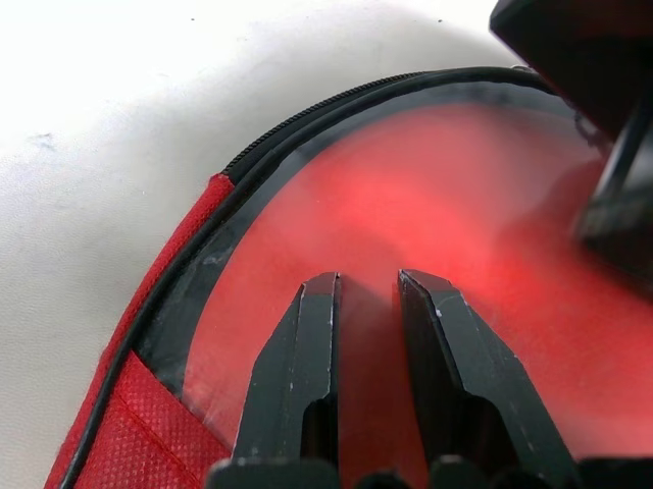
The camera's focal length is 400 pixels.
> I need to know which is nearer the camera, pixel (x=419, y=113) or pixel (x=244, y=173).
pixel (x=244, y=173)
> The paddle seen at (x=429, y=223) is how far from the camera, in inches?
4.4 in
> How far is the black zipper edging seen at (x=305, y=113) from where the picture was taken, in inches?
4.7 in
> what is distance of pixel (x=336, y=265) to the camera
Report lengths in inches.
4.3 in
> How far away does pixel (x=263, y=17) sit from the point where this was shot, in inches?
6.5 in
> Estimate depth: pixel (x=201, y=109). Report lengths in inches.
5.6 in
